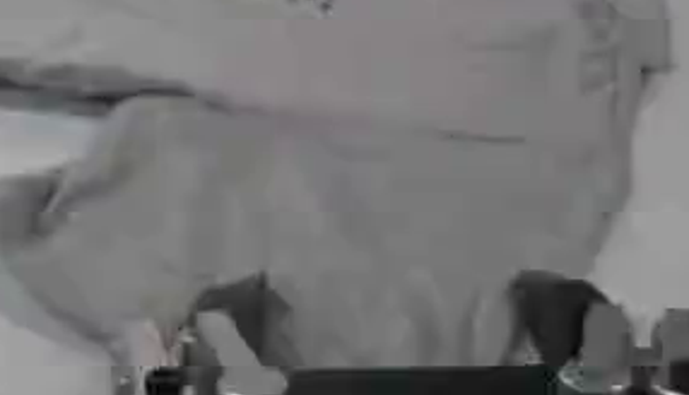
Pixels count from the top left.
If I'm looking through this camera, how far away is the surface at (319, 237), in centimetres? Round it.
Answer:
Roughly 26 cm
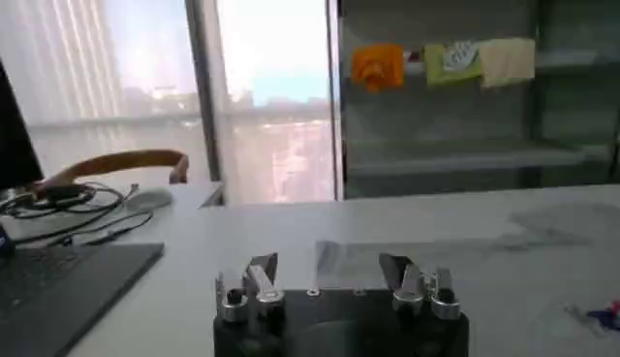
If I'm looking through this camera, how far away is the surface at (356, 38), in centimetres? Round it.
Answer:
Roughly 148 cm
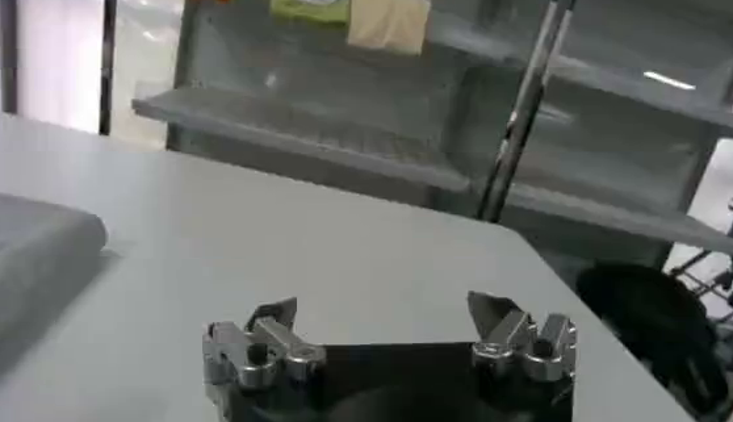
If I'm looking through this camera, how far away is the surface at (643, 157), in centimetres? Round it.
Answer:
Roughly 159 cm
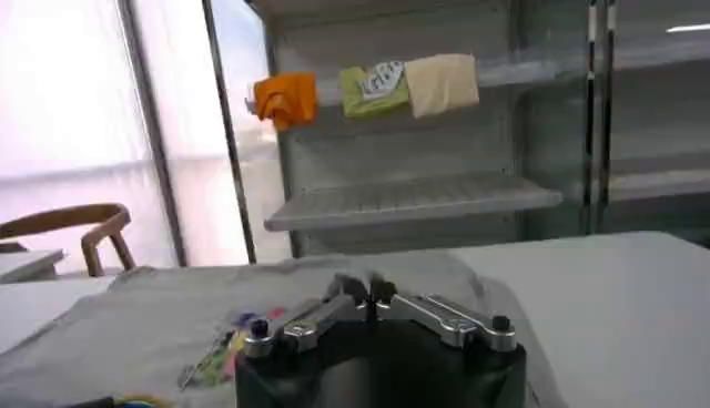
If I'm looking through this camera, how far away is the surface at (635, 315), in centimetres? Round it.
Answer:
Roughly 36 cm
